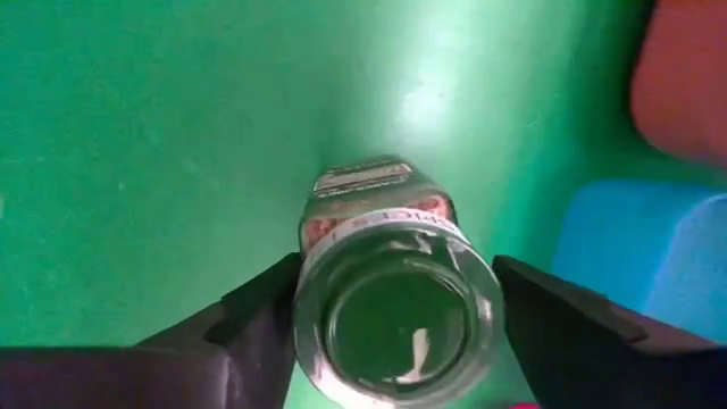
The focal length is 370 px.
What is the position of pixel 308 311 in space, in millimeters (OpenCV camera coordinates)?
(-13, 22, 78)

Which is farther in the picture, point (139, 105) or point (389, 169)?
point (139, 105)

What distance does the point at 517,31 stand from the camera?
0.161 m

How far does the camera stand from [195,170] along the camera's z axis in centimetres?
16.8

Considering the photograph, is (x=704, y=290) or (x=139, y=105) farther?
(x=704, y=290)

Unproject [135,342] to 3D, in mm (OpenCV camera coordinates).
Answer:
(-121, 70, 189)

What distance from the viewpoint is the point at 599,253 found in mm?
155

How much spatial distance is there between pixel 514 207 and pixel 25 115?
0.741 feet

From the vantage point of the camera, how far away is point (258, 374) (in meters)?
0.069

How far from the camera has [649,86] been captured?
0.517ft

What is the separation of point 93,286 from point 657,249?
243 mm

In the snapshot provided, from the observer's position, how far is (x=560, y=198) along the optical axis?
0.182 meters

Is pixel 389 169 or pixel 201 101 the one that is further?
pixel 201 101

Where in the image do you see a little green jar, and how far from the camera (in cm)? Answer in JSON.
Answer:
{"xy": [395, 307], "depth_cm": 7.7}

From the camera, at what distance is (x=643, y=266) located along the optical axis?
13.0 centimetres

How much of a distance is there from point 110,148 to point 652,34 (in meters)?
0.244

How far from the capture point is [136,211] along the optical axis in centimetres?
17.1

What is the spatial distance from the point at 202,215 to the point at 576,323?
0.159 metres
